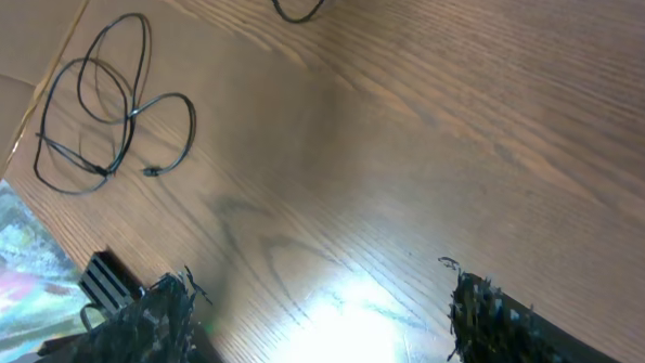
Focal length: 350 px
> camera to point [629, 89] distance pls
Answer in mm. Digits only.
321
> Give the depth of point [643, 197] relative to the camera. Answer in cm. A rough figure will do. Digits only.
31
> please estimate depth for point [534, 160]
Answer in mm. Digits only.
341
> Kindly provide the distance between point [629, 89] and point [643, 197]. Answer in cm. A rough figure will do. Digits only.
10
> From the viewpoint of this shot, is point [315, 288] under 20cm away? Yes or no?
No.
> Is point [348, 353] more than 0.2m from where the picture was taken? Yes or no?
Yes.
